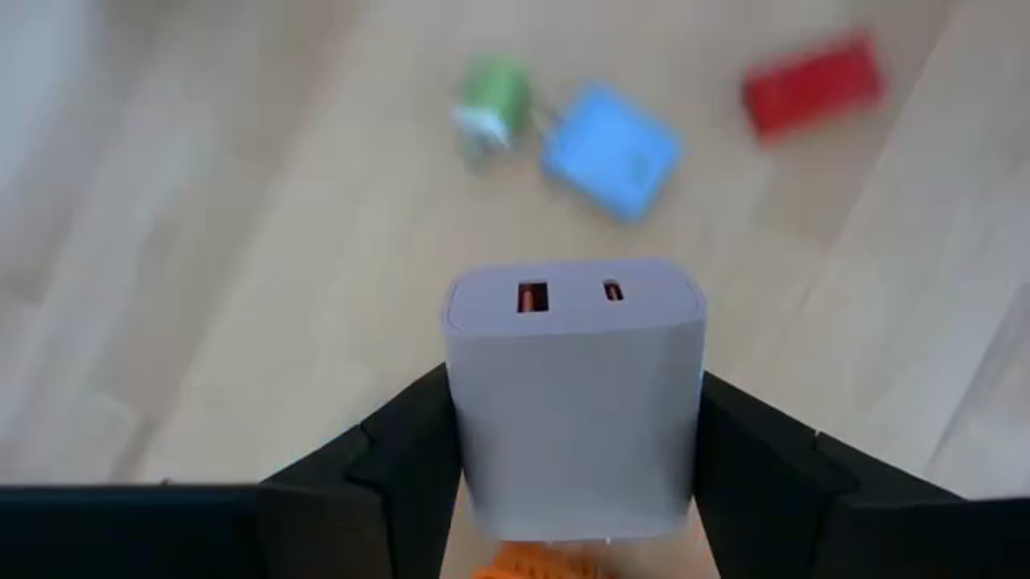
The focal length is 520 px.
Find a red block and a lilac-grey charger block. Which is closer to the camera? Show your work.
Red block: at (813, 81), depth: about 25.7 cm
Lilac-grey charger block: at (575, 401), depth: about 8.0 cm
Comparison: 8.0 < 25.7
Closer to the camera: lilac-grey charger block
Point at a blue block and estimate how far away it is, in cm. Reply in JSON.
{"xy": [612, 148], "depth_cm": 25.1}
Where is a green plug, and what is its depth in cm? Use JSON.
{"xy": [490, 105], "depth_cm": 25.0}
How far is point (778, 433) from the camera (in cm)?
7.3
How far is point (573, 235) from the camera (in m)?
0.278
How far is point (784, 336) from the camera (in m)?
0.272
